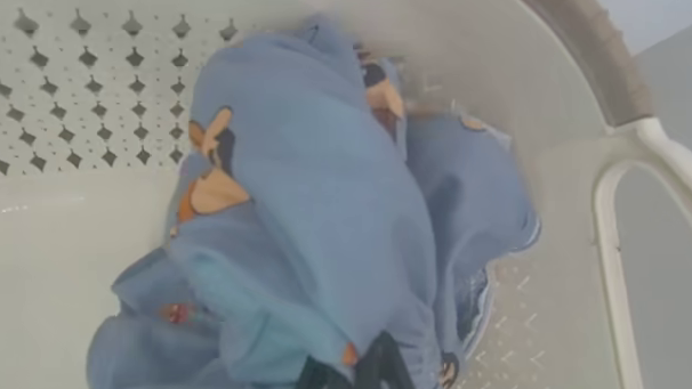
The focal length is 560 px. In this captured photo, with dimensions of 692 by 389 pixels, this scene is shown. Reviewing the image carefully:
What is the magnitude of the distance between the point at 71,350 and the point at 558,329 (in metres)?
0.17

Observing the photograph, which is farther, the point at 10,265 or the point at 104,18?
the point at 10,265

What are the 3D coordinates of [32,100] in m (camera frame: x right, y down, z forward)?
(-0.087, -0.026, 0.162)

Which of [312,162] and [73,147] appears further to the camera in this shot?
[73,147]

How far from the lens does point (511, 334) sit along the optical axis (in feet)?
0.56

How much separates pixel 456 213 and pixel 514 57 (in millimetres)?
44

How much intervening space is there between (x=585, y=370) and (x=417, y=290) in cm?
7.3

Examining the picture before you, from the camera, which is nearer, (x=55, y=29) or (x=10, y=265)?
(x=55, y=29)

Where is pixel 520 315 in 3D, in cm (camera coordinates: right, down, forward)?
(5.2, 3.6, 16.5)

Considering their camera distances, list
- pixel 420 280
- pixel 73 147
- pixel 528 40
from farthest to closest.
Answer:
1. pixel 73 147
2. pixel 528 40
3. pixel 420 280

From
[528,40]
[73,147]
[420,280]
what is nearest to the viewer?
[420,280]

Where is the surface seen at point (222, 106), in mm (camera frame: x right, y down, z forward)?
(-27, -19, 126)

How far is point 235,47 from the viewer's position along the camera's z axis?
13.7 centimetres

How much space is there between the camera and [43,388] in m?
0.19

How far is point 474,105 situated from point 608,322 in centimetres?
6.8

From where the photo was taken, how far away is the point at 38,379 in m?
0.19

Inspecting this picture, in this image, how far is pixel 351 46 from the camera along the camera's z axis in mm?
144

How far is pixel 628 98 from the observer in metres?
0.13

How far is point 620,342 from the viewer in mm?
141

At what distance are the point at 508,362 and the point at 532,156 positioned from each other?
0.07 metres

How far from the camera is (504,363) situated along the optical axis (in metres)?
0.17

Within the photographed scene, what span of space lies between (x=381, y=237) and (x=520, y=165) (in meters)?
0.06

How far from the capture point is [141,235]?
0.703 feet
